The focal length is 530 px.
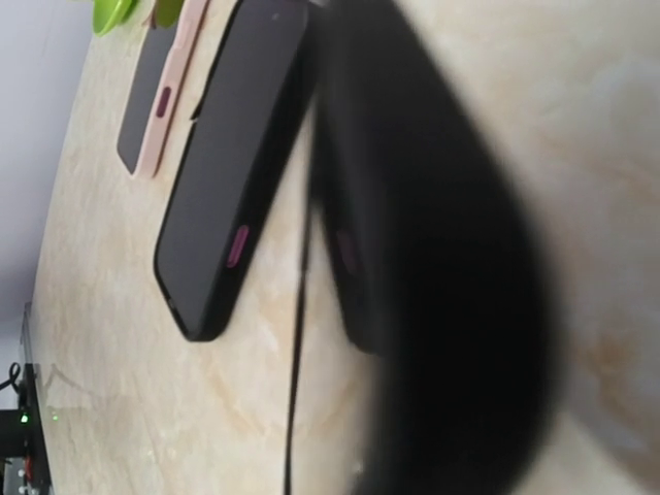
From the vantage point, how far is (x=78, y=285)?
0.46 m

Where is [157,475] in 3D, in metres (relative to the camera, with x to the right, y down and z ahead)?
(-0.095, 0.130, 0.278)

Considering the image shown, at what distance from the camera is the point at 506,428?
0.11 metres

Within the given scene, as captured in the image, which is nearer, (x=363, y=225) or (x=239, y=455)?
(x=363, y=225)

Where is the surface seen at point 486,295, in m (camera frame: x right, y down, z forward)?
(0.039, 0.011, 0.123)

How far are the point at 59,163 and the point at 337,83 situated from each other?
1.815 feet

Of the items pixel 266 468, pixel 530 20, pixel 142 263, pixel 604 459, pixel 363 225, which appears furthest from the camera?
pixel 142 263

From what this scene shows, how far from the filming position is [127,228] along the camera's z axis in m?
0.35

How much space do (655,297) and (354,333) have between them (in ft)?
0.29

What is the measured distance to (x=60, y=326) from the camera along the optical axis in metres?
0.52

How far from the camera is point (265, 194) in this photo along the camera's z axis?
203mm

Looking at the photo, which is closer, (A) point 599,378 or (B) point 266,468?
(A) point 599,378

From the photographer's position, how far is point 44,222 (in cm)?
69.7

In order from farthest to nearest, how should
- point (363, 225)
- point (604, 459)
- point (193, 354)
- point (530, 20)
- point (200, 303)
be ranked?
point (193, 354) > point (200, 303) > point (363, 225) > point (530, 20) > point (604, 459)

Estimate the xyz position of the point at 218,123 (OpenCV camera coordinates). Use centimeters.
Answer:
(-4.7, -5.5, 22.6)

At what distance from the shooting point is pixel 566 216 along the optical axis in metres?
0.11

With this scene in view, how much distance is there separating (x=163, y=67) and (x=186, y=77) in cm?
1.5

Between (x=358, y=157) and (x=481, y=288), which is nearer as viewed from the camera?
(x=481, y=288)

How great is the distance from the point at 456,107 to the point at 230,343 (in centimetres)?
14.0

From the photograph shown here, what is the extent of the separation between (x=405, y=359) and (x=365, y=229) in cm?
4.1

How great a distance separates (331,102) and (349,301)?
0.228 feet

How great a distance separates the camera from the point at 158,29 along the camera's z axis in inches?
12.36

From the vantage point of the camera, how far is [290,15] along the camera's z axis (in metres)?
0.19
